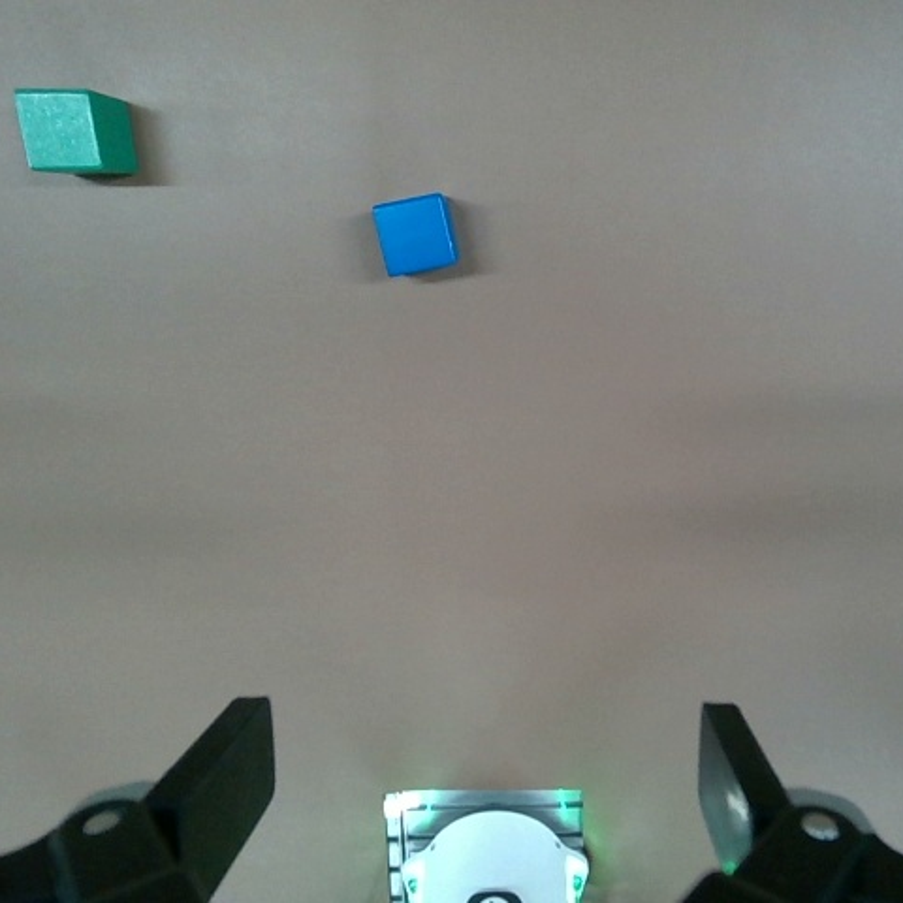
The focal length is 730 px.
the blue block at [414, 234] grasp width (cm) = 5.6
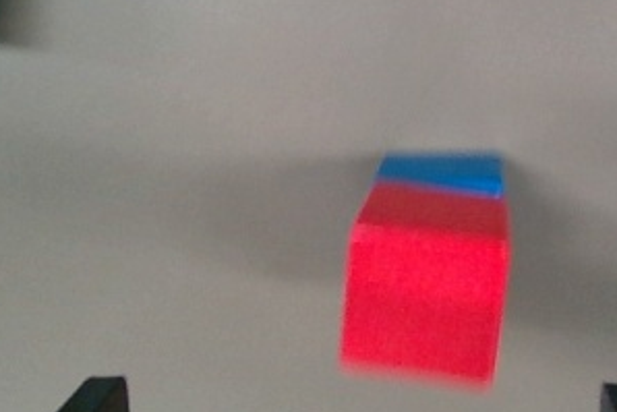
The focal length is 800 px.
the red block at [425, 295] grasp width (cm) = 5.0
